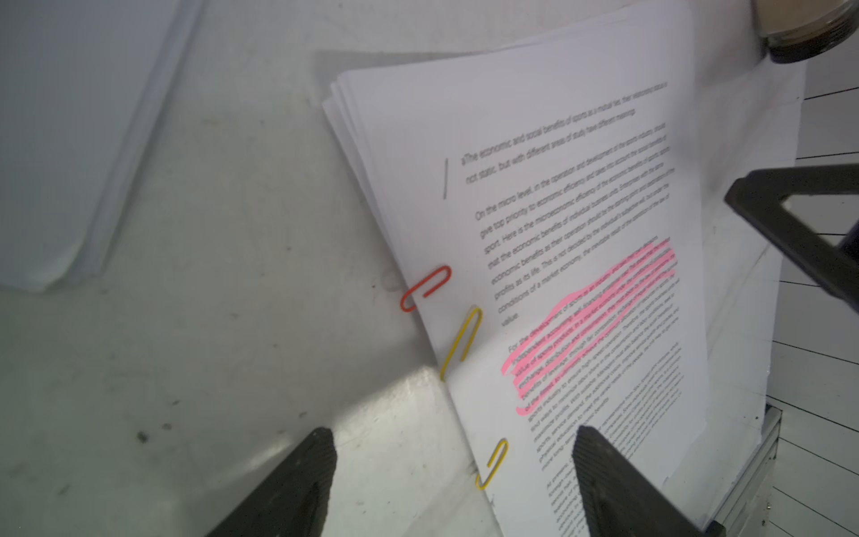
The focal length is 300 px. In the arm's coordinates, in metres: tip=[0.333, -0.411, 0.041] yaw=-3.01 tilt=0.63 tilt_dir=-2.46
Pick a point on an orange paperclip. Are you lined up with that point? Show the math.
Orange paperclip: at (426, 287)
Where the gripper would land if lowered straight down: (415, 406)
Error right in the image ≈ 0.005 m
Error up in the image ≈ 0.043 m
Image right, in the arm's axes = (cos(yaw), sin(yaw)) = (cos(-3.01), sin(-3.01)) = (-0.991, -0.131)
Image up, in the arm's axes = (-sin(yaw), cos(yaw)) = (0.131, -0.991)
Move = error right × image right + error up × image up = 0.005 × (-0.991, -0.131) + 0.043 × (0.131, -0.991) = (0.001, -0.043) m
New position = tip + move = (0.333, -0.411) + (0.001, -0.043) = (0.334, -0.454) m
Distance to move = √(0.001² + (-0.043)²) = 0.043 m
Lined up (within 0.02 m)? 0.043 ≥ 0.02, so no
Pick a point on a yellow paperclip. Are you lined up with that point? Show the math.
Yellow paperclip: at (462, 341)
Where the gripper would land if lowered straight down: (415, 406)
Error right in the image ≈ 0.020 m
Error up in the image ≈ 0.021 m
Image right, in the arm's axes = (cos(yaw), sin(yaw)) = (cos(-3.01), sin(-3.01)) = (-0.991, -0.131)
Image up, in the arm's axes = (-sin(yaw), cos(yaw)) = (0.131, -0.991)
Move = error right × image right + error up × image up = 0.020 × (-0.991, -0.131) + 0.021 × (0.131, -0.991) = (-0.017, -0.023) m
New position = tip + move = (0.333, -0.411) + (-0.017, -0.023) = (0.316, -0.434) m
Distance to move = √((-0.017)² + (-0.023)²) = 0.029 m
Lined up (within 0.02 m)? 0.029 ≥ 0.02, so no
